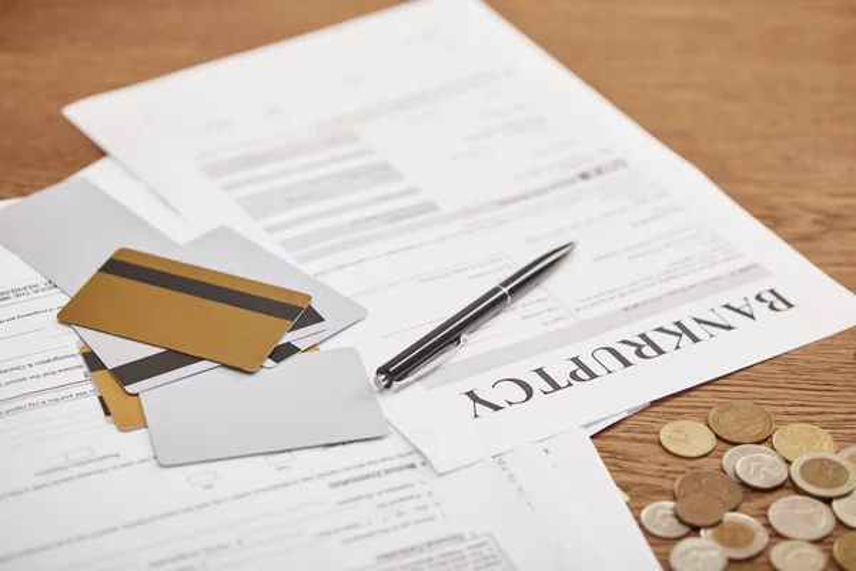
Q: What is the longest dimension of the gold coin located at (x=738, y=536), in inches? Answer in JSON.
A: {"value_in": 1.0}
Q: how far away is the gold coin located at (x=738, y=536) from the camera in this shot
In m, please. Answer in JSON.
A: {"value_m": 0.606}
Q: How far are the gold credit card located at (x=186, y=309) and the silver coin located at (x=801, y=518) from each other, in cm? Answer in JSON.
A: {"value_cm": 25.1}
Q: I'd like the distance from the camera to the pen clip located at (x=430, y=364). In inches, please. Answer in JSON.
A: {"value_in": 26.2}
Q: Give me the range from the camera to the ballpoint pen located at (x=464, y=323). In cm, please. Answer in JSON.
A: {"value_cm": 67.6}
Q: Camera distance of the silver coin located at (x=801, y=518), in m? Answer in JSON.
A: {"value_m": 0.612}
